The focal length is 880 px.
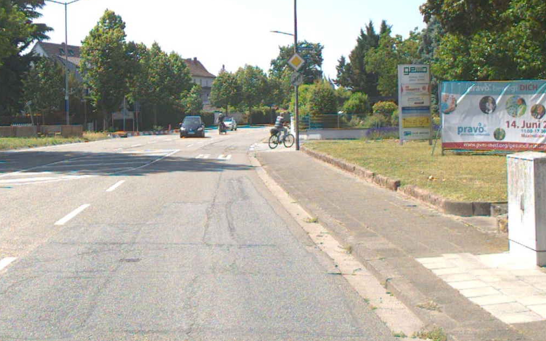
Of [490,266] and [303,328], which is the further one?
[490,266]

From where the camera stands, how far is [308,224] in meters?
12.9

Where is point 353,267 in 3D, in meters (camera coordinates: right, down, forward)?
(0.83, 0.96, 9.31)

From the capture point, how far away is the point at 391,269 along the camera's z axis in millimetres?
8712

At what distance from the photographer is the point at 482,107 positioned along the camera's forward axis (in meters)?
24.0

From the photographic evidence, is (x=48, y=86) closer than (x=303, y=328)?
No

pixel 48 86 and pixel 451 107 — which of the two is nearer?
pixel 451 107

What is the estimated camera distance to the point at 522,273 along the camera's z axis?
8.14 m

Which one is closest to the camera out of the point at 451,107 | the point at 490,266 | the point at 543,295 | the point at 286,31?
the point at 543,295

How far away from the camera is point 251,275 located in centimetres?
865

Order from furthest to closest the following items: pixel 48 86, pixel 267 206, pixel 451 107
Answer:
1. pixel 48 86
2. pixel 451 107
3. pixel 267 206

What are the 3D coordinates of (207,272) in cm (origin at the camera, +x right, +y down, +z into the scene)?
(-66, 96, 874)

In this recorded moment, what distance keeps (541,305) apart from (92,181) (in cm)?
1519

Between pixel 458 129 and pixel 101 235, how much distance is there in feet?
49.5

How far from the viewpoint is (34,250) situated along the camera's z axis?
9.86 m

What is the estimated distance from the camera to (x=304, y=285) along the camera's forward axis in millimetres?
8068

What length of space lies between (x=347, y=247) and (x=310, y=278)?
6.33 feet

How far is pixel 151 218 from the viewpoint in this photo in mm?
13209

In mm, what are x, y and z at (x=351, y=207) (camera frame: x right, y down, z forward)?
(1261, 559, 14318)

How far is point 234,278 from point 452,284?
1995mm

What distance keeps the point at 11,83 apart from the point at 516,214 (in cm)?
7073

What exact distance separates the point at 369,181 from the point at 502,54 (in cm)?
1397

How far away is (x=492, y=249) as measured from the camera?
31.2ft
